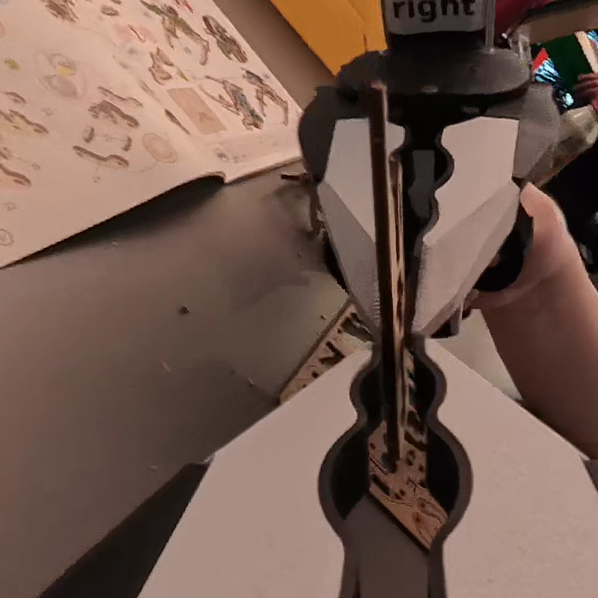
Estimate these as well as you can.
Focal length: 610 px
The depth at the spot at pixel (x=333, y=530) is 0.08 m.
In camera coordinates, the spot at pixel (x=52, y=314) has a depth of 0.22 m.
The distance separating the spot at pixel (x=280, y=122) and the spot at pixel (x=418, y=315) is roughly 0.31 m.
